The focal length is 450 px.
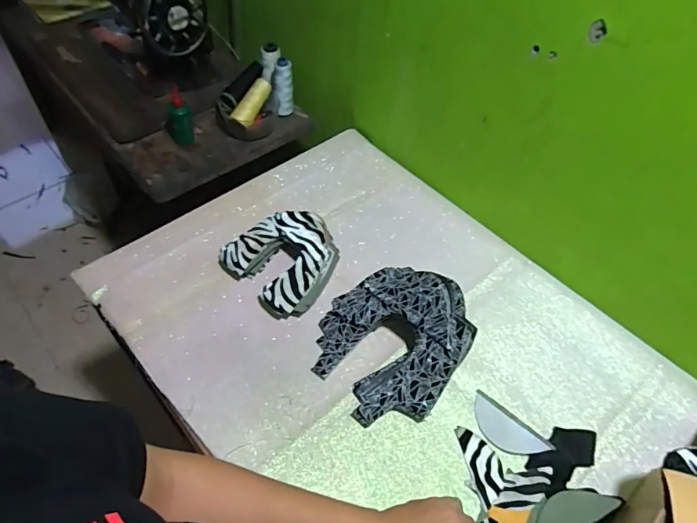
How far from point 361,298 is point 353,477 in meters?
0.24

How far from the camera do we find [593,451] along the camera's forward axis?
608mm

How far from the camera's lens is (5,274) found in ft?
4.83

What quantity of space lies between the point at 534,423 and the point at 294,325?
1.171 ft

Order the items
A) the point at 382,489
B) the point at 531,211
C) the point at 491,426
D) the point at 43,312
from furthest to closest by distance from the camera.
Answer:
the point at 43,312 → the point at 531,211 → the point at 491,426 → the point at 382,489

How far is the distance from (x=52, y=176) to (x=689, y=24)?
6.401 feet

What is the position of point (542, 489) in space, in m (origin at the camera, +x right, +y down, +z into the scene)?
(0.234, 0.279, 0.558)

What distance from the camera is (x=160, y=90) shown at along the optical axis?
96.1cm

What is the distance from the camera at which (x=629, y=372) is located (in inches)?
27.02

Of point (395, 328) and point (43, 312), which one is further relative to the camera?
point (43, 312)

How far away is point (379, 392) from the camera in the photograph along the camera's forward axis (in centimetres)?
60.3

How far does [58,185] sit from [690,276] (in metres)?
1.94

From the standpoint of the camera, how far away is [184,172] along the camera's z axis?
2.792 feet

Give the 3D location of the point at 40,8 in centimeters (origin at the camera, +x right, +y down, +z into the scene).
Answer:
(-77.9, -63.7, 112.0)

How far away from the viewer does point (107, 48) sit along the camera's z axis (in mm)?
997

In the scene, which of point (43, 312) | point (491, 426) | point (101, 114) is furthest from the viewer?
point (43, 312)

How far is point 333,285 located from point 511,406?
0.32 metres

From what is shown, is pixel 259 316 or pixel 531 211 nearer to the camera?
pixel 259 316

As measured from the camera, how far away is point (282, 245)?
2.447 feet

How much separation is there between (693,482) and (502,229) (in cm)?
45.9

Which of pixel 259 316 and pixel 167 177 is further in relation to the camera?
pixel 167 177

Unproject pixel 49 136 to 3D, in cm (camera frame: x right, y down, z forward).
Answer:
(-137.2, -57.1, 199.5)

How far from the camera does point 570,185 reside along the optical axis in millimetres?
710
